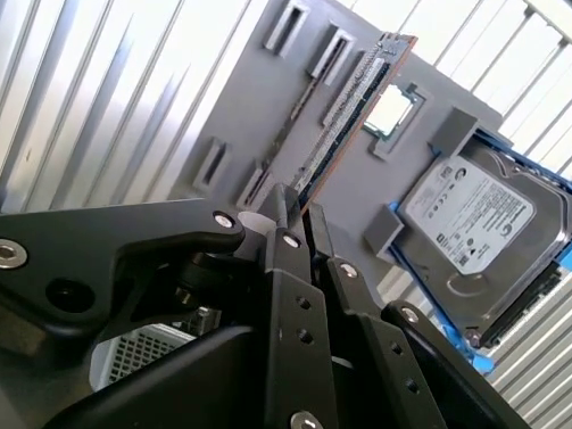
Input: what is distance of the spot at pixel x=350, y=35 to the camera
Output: around 29.8 centimetres
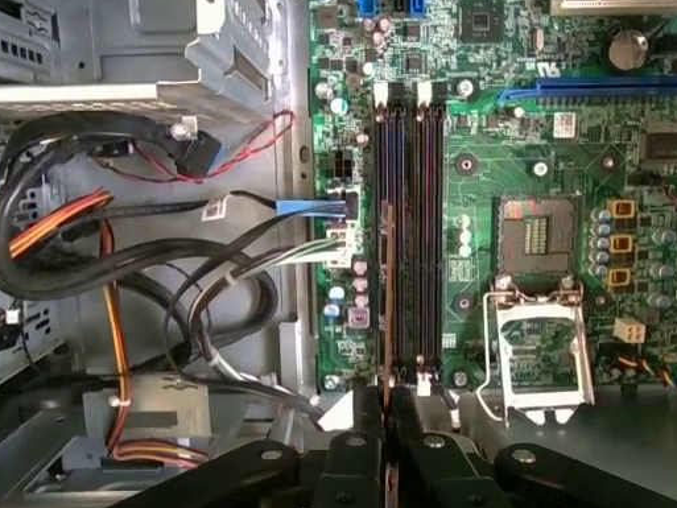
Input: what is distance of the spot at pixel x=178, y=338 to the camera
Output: around 29.1 centimetres
